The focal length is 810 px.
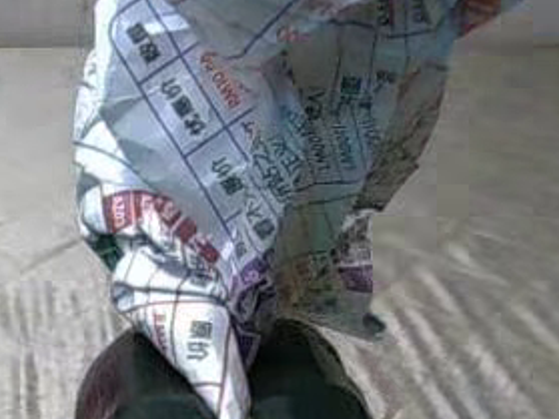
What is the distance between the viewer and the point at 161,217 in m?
0.09

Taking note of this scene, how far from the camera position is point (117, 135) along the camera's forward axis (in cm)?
9.0

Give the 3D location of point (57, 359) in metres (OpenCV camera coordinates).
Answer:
(-0.188, 0.126, 0.664)

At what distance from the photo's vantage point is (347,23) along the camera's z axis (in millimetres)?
90

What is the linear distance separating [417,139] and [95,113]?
0.04 m

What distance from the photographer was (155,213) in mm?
88

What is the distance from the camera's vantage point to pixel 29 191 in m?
0.93

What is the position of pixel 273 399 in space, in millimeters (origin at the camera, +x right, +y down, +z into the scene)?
(-1, 17, 74)

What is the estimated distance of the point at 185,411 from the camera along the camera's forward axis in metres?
0.07

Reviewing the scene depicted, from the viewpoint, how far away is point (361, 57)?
9.3 cm

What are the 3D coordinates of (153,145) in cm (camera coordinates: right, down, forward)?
(-1.4, -0.7, 9.0)

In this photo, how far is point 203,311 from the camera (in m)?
0.08

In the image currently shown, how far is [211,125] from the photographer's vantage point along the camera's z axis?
0.09 metres

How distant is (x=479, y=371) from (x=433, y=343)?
0.156ft

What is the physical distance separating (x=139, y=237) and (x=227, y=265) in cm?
1.0

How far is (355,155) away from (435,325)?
0.70 meters
